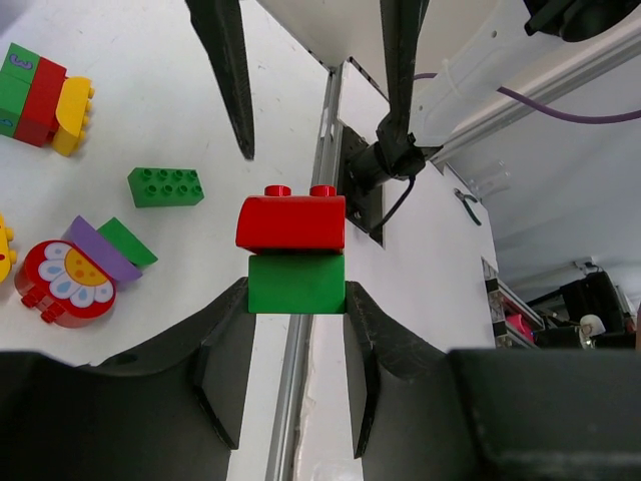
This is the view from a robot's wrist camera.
**Looking at this photo, what's the depth of the spot at pixel (162, 196)?
1: 16 centimeters
2: 7 centimeters
3: 3 centimeters
4: 36 centimeters**
4

**between the spot at pixel (332, 205) and the spot at pixel (30, 333) which is further from camera
1: the spot at pixel (332, 205)
2: the spot at pixel (30, 333)**
2

**Measured from the camera, is the spot at pixel (71, 340) farther than the spot at pixel (544, 190)?
1: Yes
2: No**
2

**Estimate the camera's range to the spot at pixel (305, 138).
1: 30 centimeters
2: 8 centimeters
3: 60 centimeters
4: 15 centimeters**
3

**Estimate the camera's range to the spot at pixel (382, 239).
1: 64 centimeters
2: 43 centimeters**
1

**Based on this photo, what's the distance between the spot at pixel (30, 333) and the spot at pixel (382, 239)?
1: 49 centimeters
2: 24 centimeters
3: 69 centimeters
4: 34 centimeters**
1

